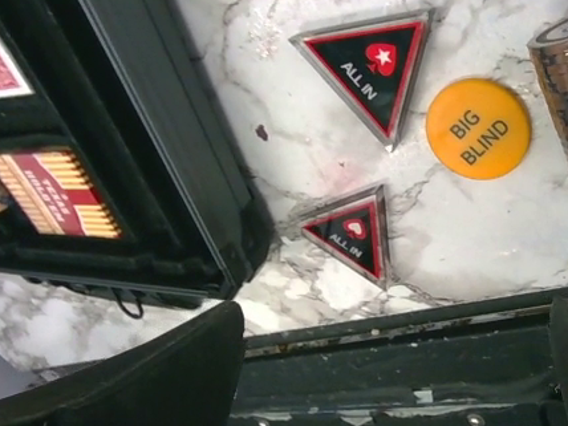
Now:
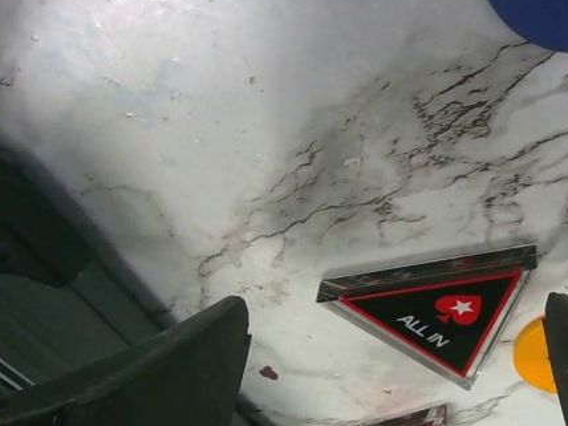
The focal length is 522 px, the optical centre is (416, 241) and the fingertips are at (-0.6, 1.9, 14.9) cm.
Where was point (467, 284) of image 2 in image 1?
[385, 32]
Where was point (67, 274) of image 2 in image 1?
out of view
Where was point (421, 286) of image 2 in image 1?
[356, 31]
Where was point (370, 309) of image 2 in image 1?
[324, 54]
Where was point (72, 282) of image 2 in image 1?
out of view
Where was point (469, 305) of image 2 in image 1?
[387, 55]
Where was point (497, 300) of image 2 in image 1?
[405, 51]
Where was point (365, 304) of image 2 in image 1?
[321, 48]
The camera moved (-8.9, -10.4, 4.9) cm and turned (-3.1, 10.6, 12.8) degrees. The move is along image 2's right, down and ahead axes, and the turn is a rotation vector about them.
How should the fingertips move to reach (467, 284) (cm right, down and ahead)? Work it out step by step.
Same point in image 1: (385, 32)
Lens distortion: small
With the camera's turn undone = (385, 32) rotated by (3.1, -10.6, -12.8) degrees = (232, 14)
Shift in y = 14 - 284 = -270 px
Pixels from centre = 14 - 241 = -227 px
Depth = (focal length * move down - pixels from centre * move ahead) / shift = (522 * (-10.4) - (-227) * 4.9) / (-270) = (-5428.8 - (-1112.3)) / (-270) = -4316.5 / (-270) = 16.0 cm
Right of the camera = (x - centre x) * depth / focal length = (467 - 416) * 16.0 / 522 = 1.6 cm
Down from the camera = (y - centre y) * depth / focal length = (284 - 241) * 16.0 / 522 = 1.3 cm
From the fingertips = (right, down, depth) - fingertips = (1.6, 1.3, 16.0) - (-0.6, 1.9, 14.9) = (2.2, -0.6, 1.1) cm
Between the fingers? maybe
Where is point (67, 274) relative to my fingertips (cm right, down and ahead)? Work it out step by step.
Same point in image 1: out of view, so can't triangulate
Depth by eye ~ 15.0 cm
Right of the camera ~ -10.2 cm
Down from the camera ~ 1.0 cm
From the fingertips = (right, down, depth) - fingertips = (-10.2, 1.0, 15.0) - (-0.6, 1.9, 14.9) = (-9.6, -0.9, 0.1) cm
Between the fingers? no
